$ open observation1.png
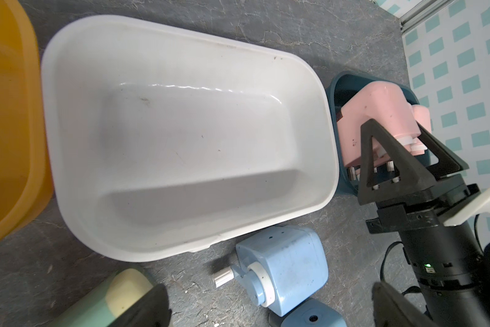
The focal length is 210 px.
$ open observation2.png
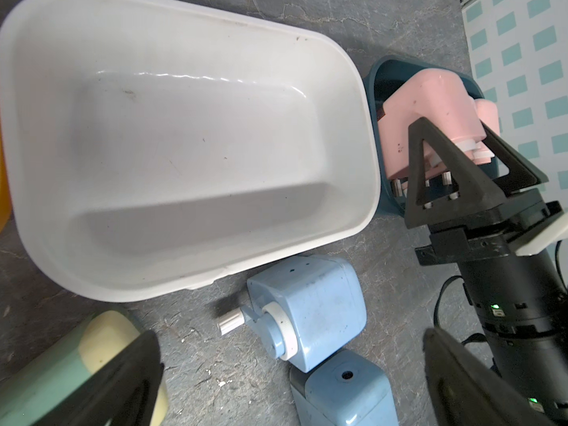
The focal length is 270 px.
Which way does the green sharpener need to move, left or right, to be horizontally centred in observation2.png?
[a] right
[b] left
a

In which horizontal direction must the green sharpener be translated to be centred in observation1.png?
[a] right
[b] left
a

